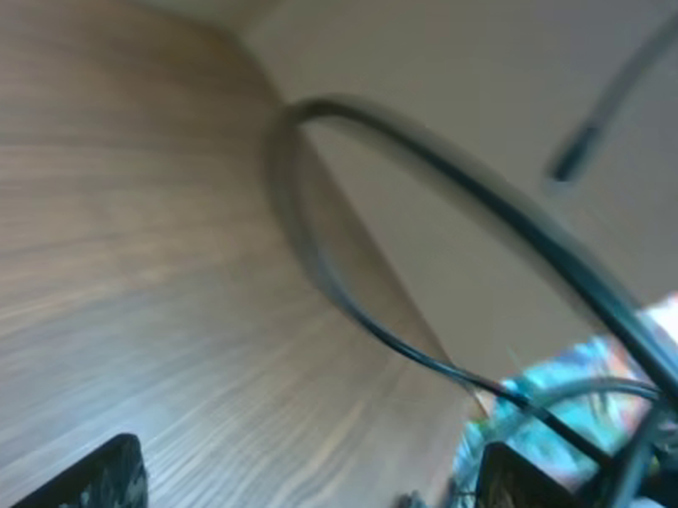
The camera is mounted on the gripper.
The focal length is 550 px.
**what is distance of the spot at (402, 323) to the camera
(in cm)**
approx. 89.4cm

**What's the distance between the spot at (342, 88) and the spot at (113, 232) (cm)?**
approx. 61.6cm

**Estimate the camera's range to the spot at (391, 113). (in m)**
approx. 0.967m

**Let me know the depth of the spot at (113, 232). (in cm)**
approx. 48.3cm

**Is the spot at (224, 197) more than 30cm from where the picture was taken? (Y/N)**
Y

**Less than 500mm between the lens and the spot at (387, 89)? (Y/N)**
N

